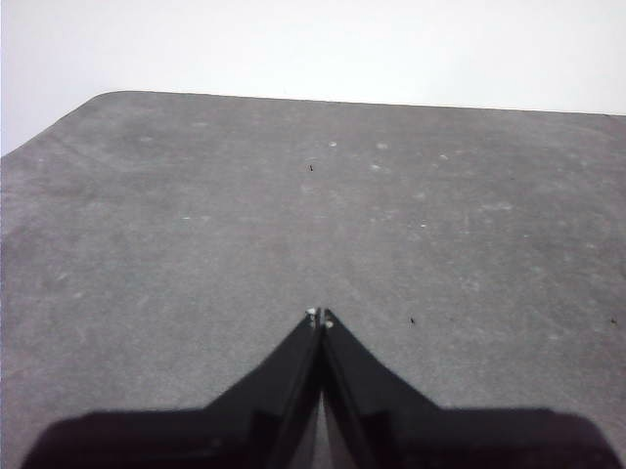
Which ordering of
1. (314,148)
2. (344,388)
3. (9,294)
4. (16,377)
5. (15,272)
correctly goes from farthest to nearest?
(314,148), (15,272), (9,294), (16,377), (344,388)

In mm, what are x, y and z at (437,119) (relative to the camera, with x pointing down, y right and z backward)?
(-179, 182, -690)

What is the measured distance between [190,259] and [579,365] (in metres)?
0.283

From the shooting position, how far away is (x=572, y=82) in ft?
2.403

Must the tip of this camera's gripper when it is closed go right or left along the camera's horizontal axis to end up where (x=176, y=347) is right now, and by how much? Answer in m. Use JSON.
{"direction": "left", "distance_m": 0.089}

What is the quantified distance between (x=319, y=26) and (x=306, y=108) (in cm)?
12.2

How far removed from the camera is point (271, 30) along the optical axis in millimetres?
682

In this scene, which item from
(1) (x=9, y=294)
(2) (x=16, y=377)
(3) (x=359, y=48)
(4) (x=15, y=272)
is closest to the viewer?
(2) (x=16, y=377)

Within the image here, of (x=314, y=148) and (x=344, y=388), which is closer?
(x=344, y=388)

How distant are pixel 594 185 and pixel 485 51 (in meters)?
0.303

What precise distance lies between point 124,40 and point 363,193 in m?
0.481

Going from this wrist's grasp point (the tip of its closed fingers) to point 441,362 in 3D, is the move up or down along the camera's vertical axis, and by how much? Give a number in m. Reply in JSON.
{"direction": "down", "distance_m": 0.053}

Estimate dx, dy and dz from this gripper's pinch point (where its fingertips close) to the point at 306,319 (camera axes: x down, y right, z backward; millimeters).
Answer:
(-3, -4, 9)

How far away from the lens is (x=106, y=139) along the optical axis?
21.72 inches

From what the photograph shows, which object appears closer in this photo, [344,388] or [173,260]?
[344,388]

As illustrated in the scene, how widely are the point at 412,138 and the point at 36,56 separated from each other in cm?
59.0

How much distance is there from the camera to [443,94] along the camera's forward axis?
738 mm

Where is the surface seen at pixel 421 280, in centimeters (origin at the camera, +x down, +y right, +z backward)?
(3.6, 7.9, -34.7)

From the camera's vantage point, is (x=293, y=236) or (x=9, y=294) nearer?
(x=9, y=294)

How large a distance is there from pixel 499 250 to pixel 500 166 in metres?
0.199

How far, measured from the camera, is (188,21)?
67.4 cm

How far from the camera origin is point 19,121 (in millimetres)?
737

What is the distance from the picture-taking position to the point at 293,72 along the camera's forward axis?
2.346 ft

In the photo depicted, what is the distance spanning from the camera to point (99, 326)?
28.8 cm

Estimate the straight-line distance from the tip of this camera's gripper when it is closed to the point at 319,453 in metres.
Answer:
0.127

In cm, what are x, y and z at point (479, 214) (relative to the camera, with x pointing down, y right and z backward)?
(-2.1, 15.9, -44.4)

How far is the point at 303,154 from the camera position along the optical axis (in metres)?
0.545
